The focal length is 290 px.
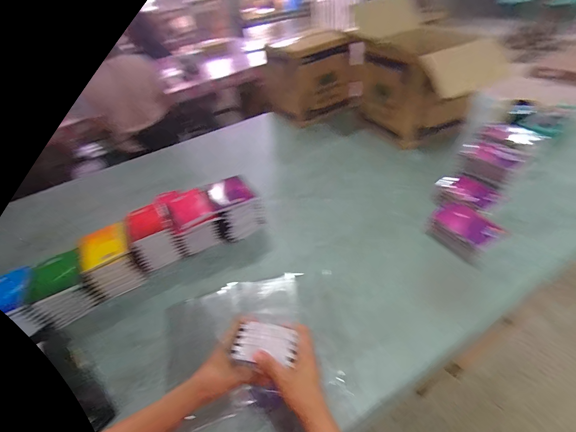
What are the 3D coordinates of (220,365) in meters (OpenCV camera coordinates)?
(-0.099, 0.220, 0.420)

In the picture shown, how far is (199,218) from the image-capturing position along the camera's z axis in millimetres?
727

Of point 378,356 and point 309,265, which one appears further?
point 309,265

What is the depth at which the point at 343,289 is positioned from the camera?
64.1cm

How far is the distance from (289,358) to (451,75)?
1.070 meters

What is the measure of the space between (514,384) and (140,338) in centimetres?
135.8

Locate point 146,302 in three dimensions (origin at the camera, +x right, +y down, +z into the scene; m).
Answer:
(-0.344, 0.211, 0.696)

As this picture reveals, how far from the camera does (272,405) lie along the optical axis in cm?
47.8

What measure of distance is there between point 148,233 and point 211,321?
0.277 meters

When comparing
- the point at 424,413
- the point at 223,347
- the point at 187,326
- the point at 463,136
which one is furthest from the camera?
the point at 424,413

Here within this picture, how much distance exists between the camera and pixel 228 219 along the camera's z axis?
749 mm

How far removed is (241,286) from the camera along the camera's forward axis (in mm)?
661

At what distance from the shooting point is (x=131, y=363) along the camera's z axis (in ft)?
1.910

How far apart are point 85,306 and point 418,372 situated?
752 millimetres

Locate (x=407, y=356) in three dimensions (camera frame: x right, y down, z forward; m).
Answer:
(0.204, 0.239, 0.488)

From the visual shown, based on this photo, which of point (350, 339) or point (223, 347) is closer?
point (223, 347)

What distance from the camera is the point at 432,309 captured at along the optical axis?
53.9 cm

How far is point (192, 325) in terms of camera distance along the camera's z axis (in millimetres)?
634

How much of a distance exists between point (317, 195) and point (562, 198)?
2.140 ft

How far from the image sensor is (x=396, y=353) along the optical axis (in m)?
0.499

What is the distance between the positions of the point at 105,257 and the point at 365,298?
60.8 cm

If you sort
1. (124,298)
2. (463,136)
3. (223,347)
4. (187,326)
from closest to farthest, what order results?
1. (223,347)
2. (187,326)
3. (124,298)
4. (463,136)

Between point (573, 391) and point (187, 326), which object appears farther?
point (573, 391)
